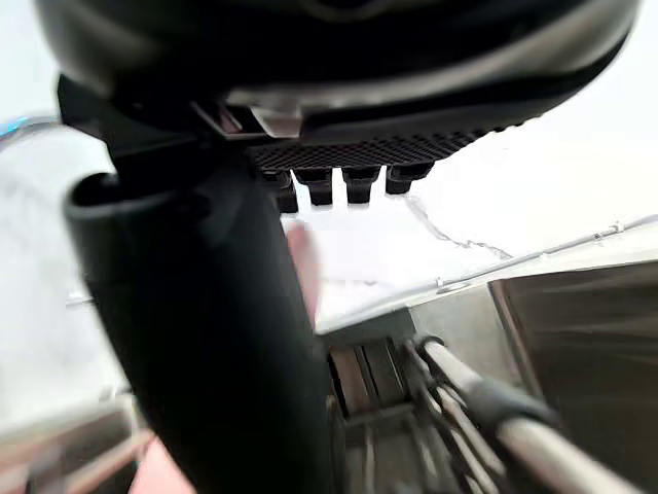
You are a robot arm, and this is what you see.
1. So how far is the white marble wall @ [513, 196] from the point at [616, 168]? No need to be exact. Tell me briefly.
Roughly 13 cm.
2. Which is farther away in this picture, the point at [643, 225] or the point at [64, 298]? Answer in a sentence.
It's the point at [64, 298].
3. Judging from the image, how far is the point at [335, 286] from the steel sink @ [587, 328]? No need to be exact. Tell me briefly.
roughly 31 cm
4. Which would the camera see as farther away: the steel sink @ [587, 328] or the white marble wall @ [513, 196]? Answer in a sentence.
I'd go with the white marble wall.
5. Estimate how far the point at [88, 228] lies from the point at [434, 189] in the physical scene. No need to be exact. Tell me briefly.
Just about 42 cm.
